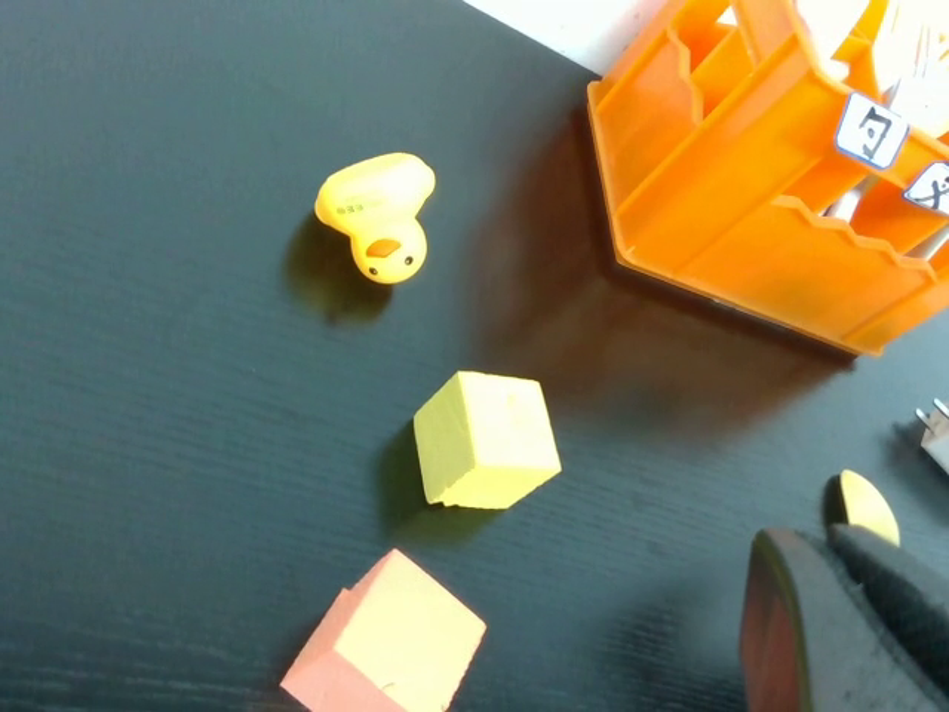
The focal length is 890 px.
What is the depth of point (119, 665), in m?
0.24
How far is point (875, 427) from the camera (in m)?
0.52
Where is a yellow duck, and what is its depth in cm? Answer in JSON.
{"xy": [374, 199], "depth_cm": 34.1}
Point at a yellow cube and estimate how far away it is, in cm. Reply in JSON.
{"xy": [485, 444], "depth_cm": 30.1}
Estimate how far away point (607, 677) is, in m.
0.32
